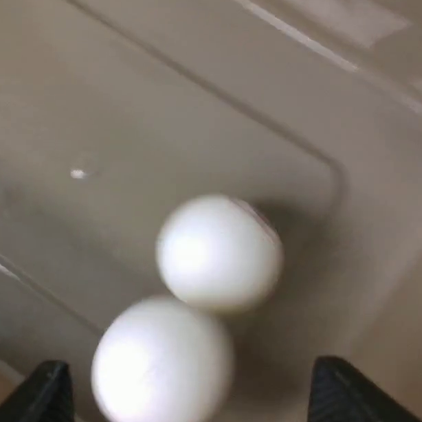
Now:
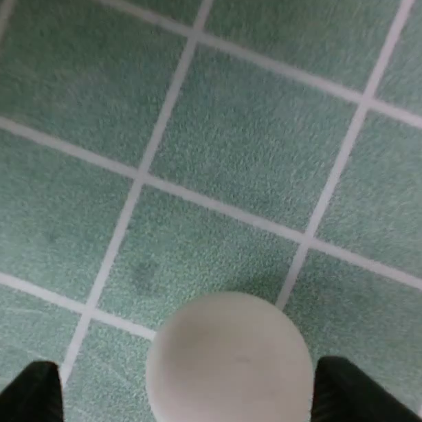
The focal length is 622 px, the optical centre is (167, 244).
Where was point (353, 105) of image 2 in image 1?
out of view
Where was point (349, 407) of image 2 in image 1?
on the gripper
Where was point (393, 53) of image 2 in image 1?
out of view
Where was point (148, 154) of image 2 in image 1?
out of view
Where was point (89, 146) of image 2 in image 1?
out of view
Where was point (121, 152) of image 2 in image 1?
out of view
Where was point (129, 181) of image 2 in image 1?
out of view
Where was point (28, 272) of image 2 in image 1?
out of view
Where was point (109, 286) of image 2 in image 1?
out of view
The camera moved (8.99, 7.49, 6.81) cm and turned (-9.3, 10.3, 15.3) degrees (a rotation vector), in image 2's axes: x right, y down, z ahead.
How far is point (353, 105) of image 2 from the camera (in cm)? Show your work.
Same point in image 1: out of view, so can't triangulate
Estimated depth ≈ 16.1 cm
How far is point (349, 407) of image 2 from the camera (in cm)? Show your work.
Same point in image 1: it moves with the camera, so can't triangulate
Estimated depth ≈ 9.6 cm
